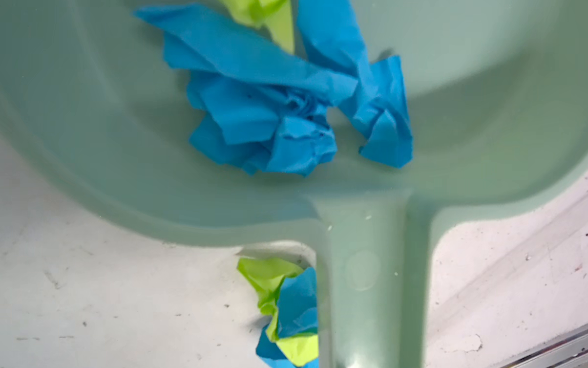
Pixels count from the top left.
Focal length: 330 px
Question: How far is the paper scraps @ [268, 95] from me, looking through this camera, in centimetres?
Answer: 8.5 centimetres

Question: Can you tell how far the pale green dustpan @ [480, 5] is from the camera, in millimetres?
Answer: 98 millimetres

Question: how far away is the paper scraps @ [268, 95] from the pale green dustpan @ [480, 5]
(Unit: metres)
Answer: 0.071 metres

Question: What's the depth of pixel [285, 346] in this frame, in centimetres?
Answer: 12.6 centimetres

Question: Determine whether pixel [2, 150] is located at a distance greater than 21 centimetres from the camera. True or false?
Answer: False

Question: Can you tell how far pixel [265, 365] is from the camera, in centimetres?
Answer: 15.8 centimetres

